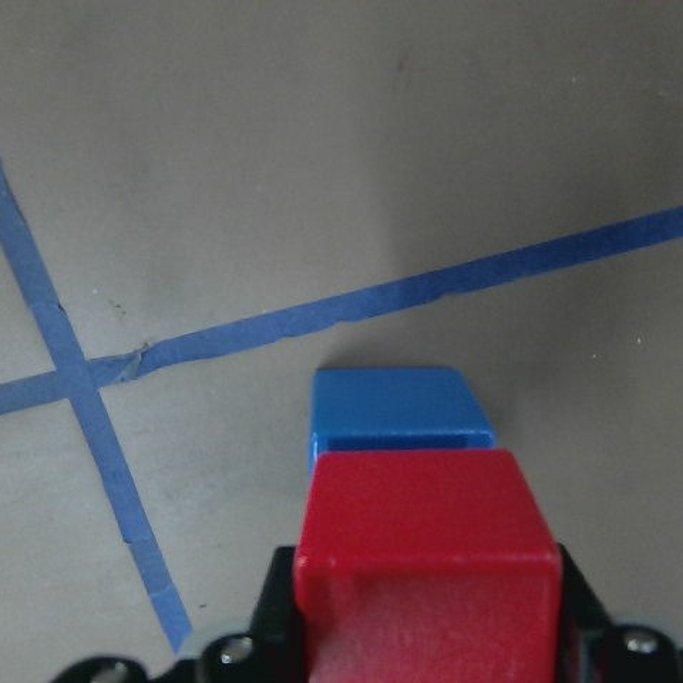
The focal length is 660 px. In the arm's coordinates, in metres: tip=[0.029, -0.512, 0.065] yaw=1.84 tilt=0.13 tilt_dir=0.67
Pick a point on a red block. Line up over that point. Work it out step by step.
Red block: at (427, 576)
Going straight down, the gripper lands at: (417, 579)
Gap right in the image ≈ -0.001 m
Gap up in the image ≈ 0.022 m
Image right, in the arm's axes = (cos(yaw), sin(yaw)) = (cos(1.84), sin(1.84)) = (-0.266, 0.964)
Image up, in the arm's axes = (-sin(yaw), cos(yaw)) = (-0.964, -0.266)
Move = gap right * image right + gap up * image up = -0.001 * (-0.266, 0.964) + 0.022 * (-0.964, -0.266) = (-0.021, -0.007) m
Target = tip + move = (0.029, -0.512) + (-0.021, -0.007) = (0.008, -0.519) m
Length of the move = sqrt((-0.021)^2 + (-0.007)^2) = 0.022 m
Lined up before moving (within 0.02 m)? 0.022 >= 0.02, so no
